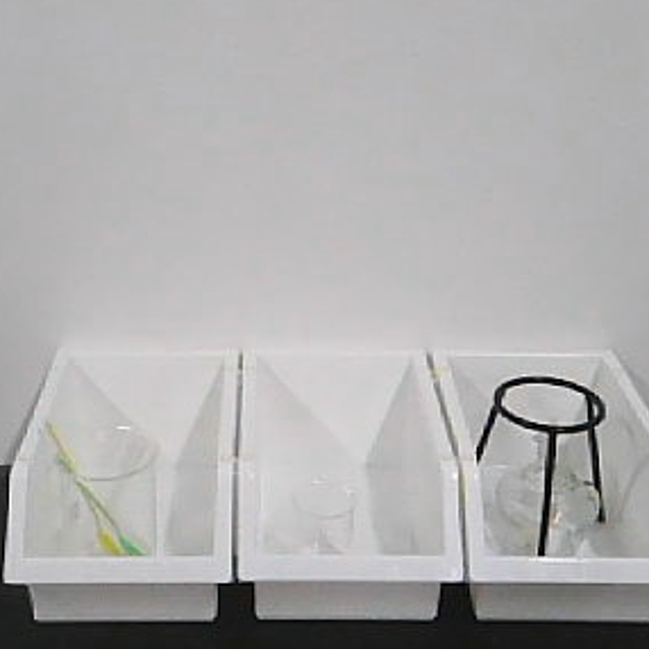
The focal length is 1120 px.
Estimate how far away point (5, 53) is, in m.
0.84
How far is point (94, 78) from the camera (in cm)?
85.0
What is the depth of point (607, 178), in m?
0.89
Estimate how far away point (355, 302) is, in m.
0.93
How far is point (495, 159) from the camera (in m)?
0.88
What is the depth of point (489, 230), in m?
0.90
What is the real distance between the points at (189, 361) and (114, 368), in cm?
6.3
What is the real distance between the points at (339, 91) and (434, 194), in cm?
11.1
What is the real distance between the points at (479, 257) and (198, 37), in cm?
28.4
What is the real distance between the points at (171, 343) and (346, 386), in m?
0.15
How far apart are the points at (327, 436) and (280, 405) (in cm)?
5.1
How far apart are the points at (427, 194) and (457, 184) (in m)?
0.02
